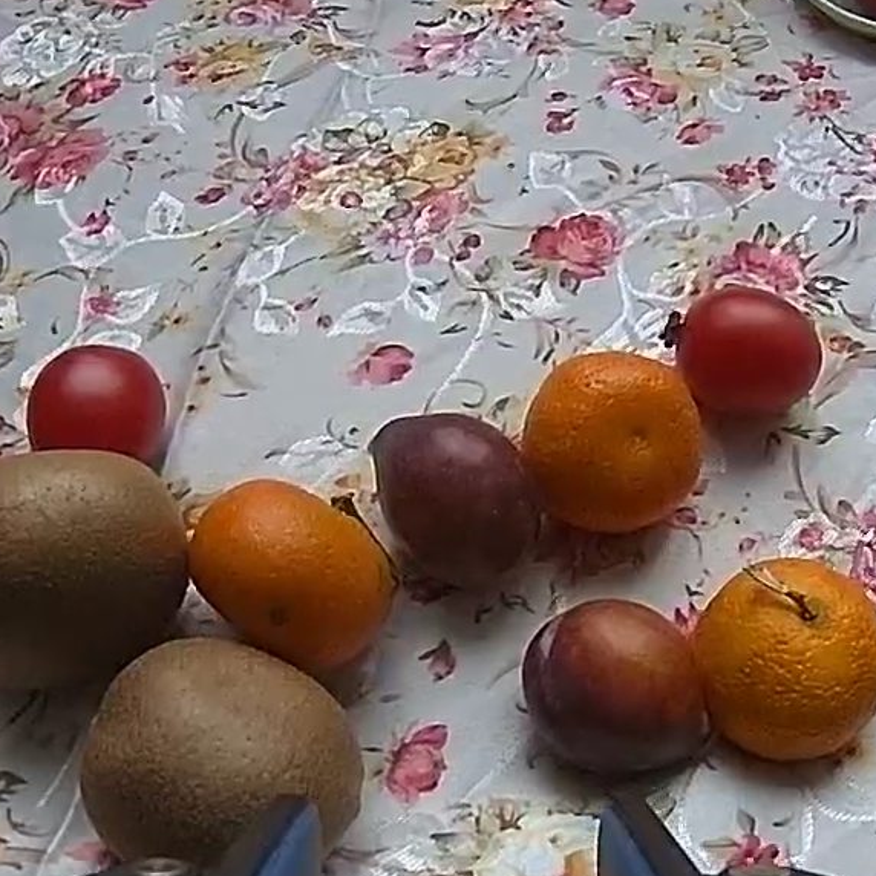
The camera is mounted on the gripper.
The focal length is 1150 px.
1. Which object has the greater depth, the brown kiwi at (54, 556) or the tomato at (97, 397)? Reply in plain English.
The tomato, I'd say.
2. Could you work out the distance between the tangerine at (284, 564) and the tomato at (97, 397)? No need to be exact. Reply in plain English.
Close to 66 mm.
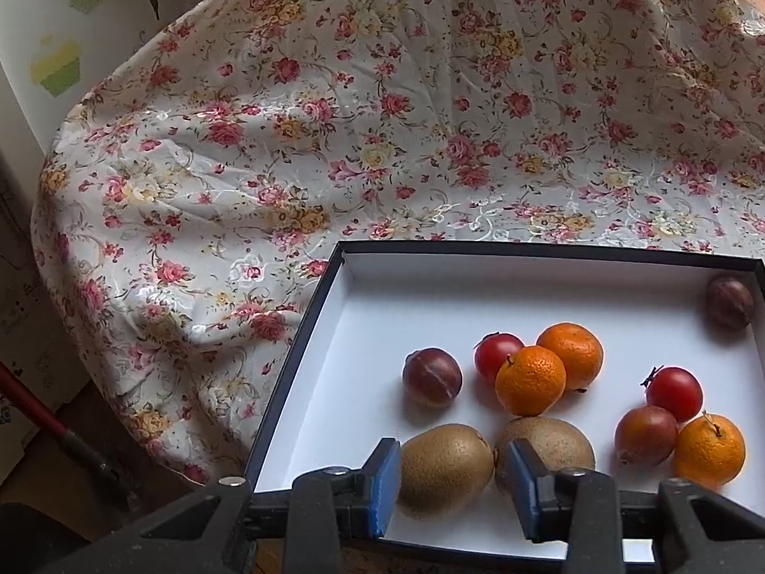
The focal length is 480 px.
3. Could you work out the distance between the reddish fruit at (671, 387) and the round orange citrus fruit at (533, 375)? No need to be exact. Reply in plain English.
Close to 82 mm.
